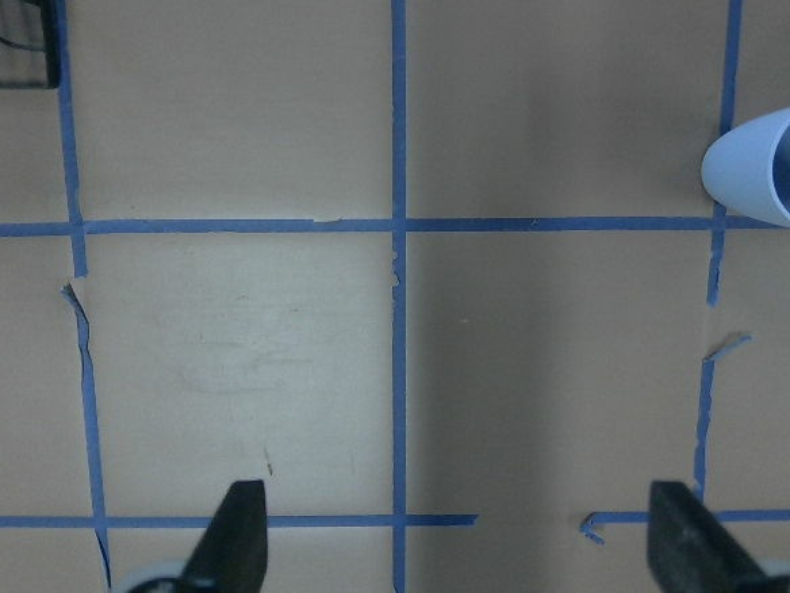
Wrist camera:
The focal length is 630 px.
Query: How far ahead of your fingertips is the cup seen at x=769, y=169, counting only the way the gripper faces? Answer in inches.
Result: 8.3 inches
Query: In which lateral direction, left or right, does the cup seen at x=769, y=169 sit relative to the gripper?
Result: right
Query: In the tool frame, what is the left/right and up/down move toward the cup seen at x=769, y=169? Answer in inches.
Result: right: 7.7 inches and up: 3.6 inches
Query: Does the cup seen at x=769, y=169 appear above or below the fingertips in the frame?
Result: above
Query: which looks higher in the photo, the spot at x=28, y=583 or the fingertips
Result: the fingertips
